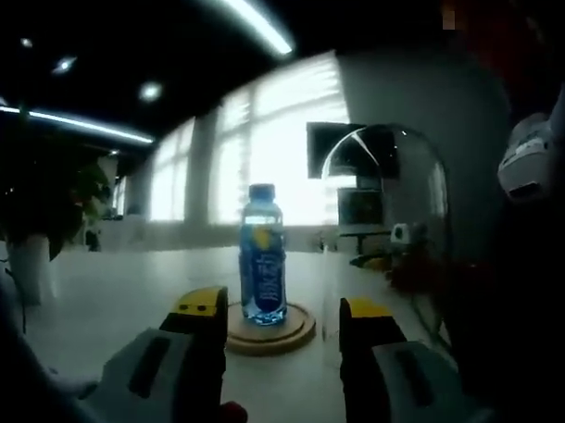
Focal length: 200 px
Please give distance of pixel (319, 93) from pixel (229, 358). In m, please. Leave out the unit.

2.110

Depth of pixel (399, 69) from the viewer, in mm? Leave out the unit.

1199

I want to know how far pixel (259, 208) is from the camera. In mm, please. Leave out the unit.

274

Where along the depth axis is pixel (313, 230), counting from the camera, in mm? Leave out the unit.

1627

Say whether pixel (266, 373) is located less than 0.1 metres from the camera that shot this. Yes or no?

No.

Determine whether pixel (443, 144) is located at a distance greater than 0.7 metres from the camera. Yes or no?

Yes.

